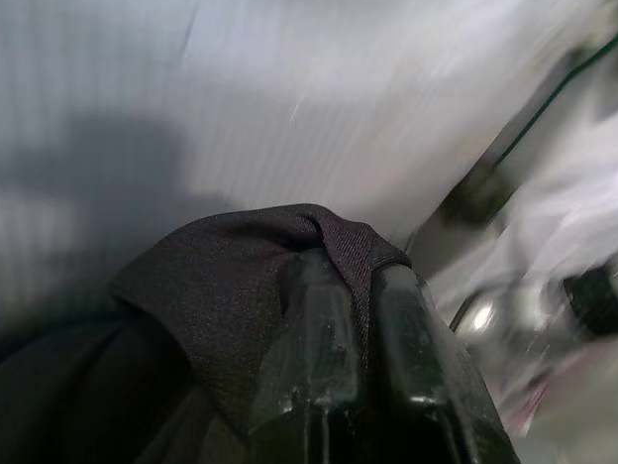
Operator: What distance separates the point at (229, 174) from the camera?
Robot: 207 mm
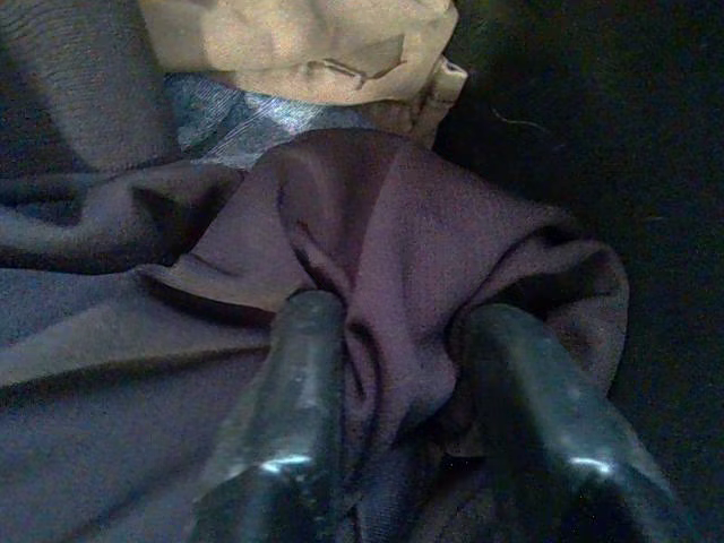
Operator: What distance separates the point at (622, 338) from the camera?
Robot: 106 mm
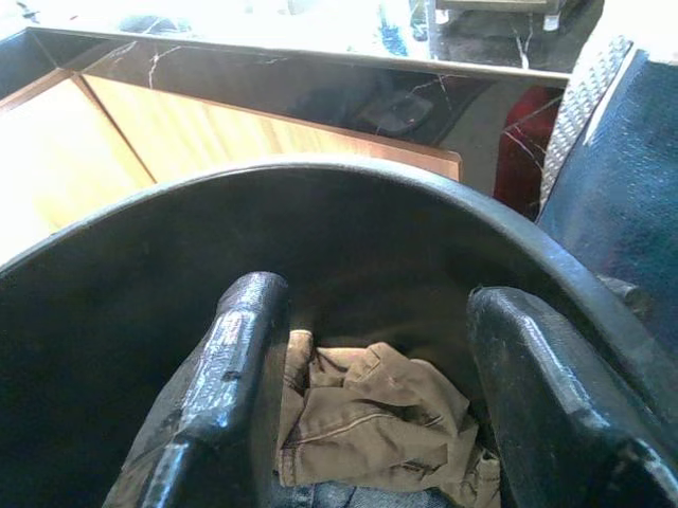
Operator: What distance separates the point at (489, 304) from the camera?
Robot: 96 mm
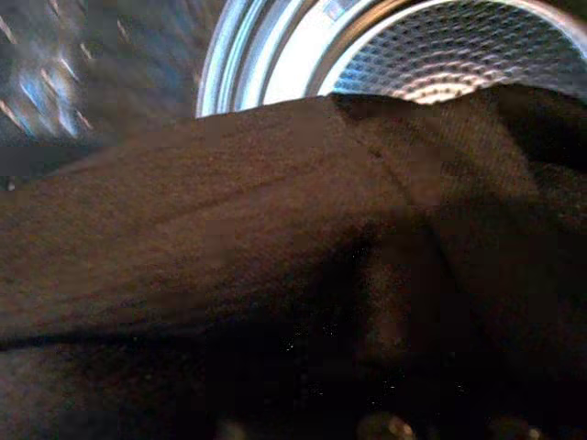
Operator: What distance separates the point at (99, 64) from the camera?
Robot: 378 mm
